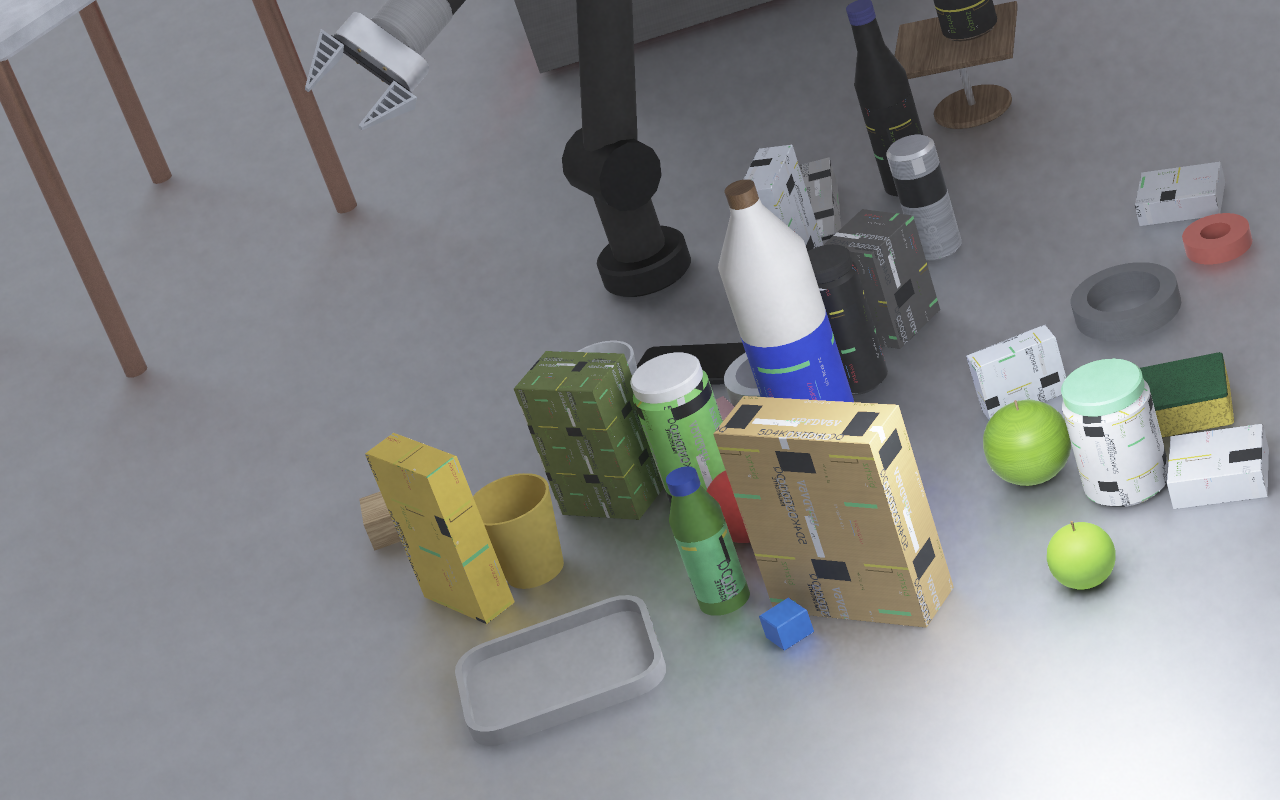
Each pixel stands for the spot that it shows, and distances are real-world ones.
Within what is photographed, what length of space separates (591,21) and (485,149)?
602 mm

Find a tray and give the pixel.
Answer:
(559, 670)

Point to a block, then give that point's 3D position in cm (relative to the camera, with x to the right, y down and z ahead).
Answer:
(786, 624), at (13.5, 20.7, 276.0)

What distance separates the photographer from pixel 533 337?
3.415m

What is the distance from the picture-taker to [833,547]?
8.966 feet

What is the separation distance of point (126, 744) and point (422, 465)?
1.364 ft

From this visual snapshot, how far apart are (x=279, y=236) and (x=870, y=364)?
1043 millimetres

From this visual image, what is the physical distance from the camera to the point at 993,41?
347.6 centimetres

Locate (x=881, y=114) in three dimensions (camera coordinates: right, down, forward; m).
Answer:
(0.272, -0.322, 3.379)

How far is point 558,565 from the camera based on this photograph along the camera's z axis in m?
2.988

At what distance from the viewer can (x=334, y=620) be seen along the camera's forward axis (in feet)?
9.981

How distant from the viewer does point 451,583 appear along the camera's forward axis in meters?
2.959

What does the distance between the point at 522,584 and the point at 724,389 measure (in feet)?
1.160

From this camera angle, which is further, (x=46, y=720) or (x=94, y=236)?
(x=94, y=236)

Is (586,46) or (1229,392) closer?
(1229,392)

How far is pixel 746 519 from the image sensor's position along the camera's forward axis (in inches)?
109.01

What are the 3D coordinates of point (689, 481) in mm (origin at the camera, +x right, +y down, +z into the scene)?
(46, 76, 2784)

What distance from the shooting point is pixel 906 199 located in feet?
10.670

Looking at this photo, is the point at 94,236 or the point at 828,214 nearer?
the point at 828,214
